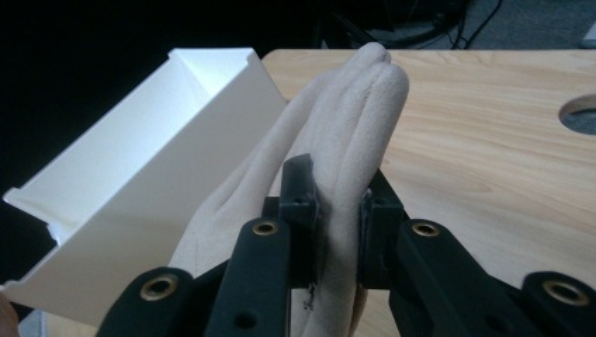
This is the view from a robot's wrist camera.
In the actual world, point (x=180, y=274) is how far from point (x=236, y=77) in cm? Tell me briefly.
Looks like 25.3 cm.
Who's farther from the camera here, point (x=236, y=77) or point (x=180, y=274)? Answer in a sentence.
It's point (x=236, y=77).
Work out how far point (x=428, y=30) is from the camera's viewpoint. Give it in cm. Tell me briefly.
Estimated at 149.6 cm.
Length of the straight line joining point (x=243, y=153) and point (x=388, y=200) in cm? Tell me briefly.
Approximately 25.3 cm.
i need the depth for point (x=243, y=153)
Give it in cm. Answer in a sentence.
That's 31.7 cm.
